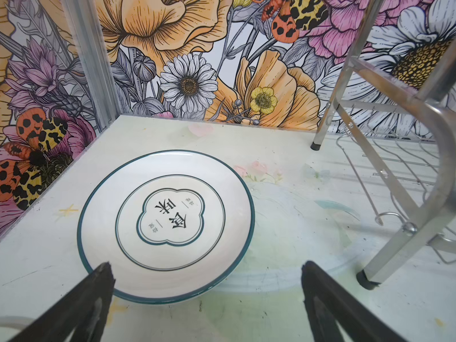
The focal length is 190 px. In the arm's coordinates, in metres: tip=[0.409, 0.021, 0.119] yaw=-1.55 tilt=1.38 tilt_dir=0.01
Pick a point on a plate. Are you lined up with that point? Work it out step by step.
Plate: at (166, 221)
Going straight down, the gripper lands at: (202, 339)
Offset right in the picture ~ -0.046 m
Offset up in the picture ~ 0.102 m
Picture right, in the arm's axes = (cos(yaw), sin(yaw)) = (cos(-1.55), sin(-1.55)) = (0.021, -1.000)
Picture up, in the arm's axes = (-sin(yaw), cos(yaw)) = (1.000, 0.021)
Move = offset right * picture right + offset up * picture up = -0.046 * (0.021, -1.000) + 0.102 * (1.000, 0.021) = (0.101, 0.048) m
Target = tip + move = (0.409, 0.021) + (0.101, 0.048) = (0.510, 0.069) m
Distance to move = sqrt(0.101**2 + 0.048**2) = 0.112 m
Lined up (within 0.02 m)? 0.112 >= 0.02, so no
